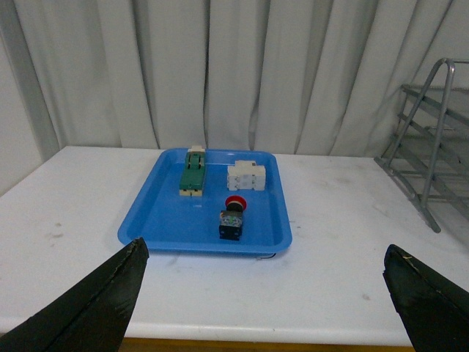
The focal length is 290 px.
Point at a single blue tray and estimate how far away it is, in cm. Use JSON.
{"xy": [160, 220], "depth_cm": 50.8}
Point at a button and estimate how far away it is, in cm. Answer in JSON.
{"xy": [232, 218], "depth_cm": 46.9}
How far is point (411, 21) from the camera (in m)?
0.560
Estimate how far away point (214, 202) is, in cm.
56.0
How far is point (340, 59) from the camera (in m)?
0.601
